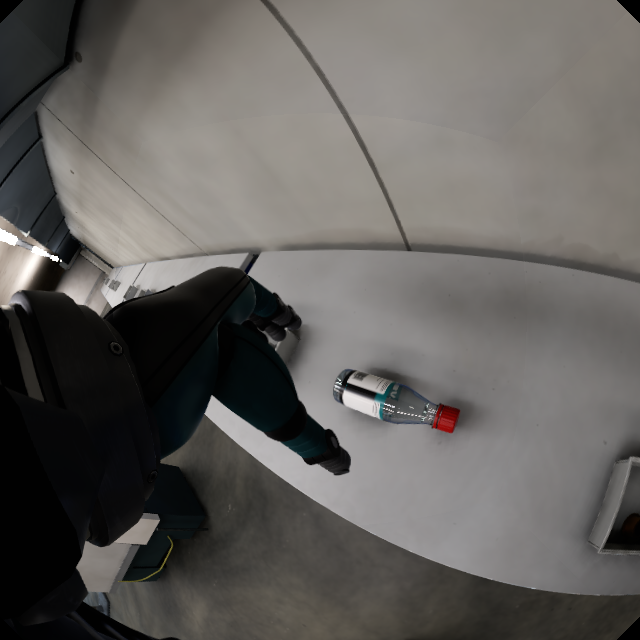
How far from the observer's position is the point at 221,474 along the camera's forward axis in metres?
1.81

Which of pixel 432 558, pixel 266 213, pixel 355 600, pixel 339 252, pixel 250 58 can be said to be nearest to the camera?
pixel 432 558

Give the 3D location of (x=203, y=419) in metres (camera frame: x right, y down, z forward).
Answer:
(-1.118, 0.955, 2.233)

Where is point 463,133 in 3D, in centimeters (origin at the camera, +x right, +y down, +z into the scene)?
(20.8, -27.0, 27.3)

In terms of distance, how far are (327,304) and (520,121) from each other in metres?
0.49

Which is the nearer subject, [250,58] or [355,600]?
[250,58]

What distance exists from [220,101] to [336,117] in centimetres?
24.6

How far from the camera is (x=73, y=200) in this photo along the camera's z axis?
4.408 ft

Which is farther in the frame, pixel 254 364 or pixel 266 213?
pixel 266 213

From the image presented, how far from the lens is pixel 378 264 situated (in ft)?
1.75

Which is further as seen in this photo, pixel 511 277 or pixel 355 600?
pixel 355 600

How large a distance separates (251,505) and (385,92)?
219.6 centimetres

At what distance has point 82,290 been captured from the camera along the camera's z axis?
8.14 m

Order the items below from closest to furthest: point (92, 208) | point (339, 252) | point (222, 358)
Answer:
point (222, 358)
point (339, 252)
point (92, 208)

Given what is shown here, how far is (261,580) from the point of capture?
3.840ft

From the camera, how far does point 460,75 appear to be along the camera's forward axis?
0.20 metres

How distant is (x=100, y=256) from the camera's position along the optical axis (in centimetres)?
387.4

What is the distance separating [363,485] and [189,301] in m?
0.38

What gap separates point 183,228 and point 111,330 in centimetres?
119.9

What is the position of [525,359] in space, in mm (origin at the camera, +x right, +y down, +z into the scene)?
(300, 58, 299)

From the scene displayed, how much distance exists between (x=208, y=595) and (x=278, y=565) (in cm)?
97.3

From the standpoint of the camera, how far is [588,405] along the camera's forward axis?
0.695 ft

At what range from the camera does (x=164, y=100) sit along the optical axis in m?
0.38
